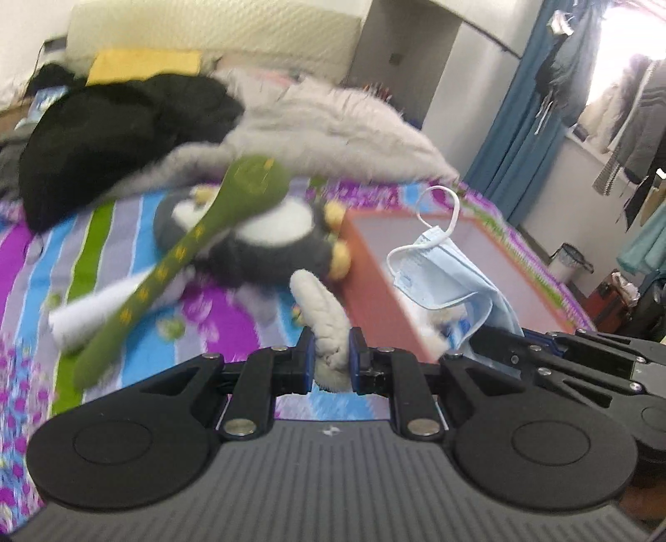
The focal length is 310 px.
The depth of pixel [556, 156] is 182.7 centimetres.
Seen from the camera, pixel [208, 340] lies at a depth of 39.0 centimetres.
The straight-line distance between pixel [192, 324] and pixel [454, 98] is 212.7 centimetres.
Relative to the camera, pixel [188, 373] sits at a depth of 8.2 centimetres.
Seen from the camera, of pixel [192, 324] and pixel [130, 222] the further one is pixel [130, 222].
The nearer to the camera, of pixel [454, 98] and pixel [496, 166], is pixel [454, 98].
